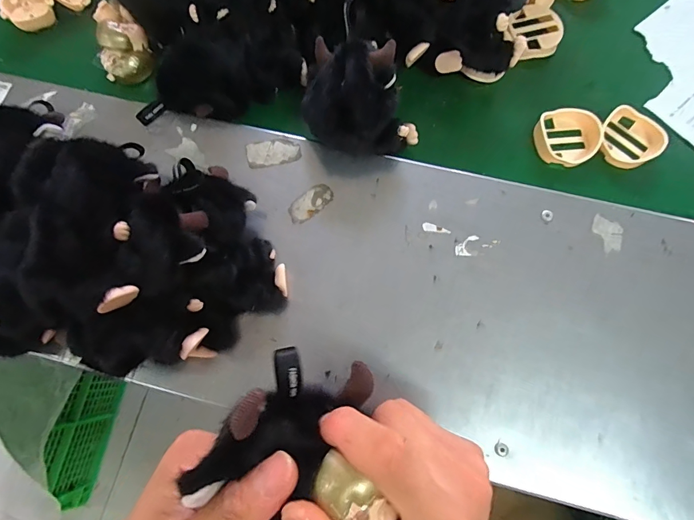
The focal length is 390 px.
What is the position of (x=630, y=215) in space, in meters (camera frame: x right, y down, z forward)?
(0.239, -0.037, 0.330)

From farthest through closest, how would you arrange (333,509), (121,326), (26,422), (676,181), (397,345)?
(26,422), (676,181), (397,345), (121,326), (333,509)

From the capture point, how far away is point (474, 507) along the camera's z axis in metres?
0.18

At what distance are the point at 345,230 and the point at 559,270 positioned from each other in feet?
0.59

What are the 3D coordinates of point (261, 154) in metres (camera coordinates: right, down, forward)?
(-0.078, -0.096, 0.357)

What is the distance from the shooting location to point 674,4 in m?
0.42

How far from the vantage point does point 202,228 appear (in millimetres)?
284

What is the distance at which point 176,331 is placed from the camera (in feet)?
0.88

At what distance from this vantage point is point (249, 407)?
0.17 meters

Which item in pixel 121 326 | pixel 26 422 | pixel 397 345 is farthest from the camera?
pixel 26 422

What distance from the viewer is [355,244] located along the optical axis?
33.3 cm

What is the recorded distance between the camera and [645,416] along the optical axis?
0.29 m

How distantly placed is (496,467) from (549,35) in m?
0.40

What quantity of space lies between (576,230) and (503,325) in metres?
0.10

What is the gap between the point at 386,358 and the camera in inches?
12.09

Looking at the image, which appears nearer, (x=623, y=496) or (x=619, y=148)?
(x=623, y=496)

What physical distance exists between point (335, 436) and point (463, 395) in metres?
0.16

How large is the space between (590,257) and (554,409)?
0.13 meters

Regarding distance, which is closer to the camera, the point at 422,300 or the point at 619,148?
the point at 422,300

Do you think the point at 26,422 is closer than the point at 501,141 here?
No

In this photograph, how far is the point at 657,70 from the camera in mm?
398

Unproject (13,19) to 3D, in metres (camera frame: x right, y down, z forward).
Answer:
(-0.354, -0.255, 0.415)

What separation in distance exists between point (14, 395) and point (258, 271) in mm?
577
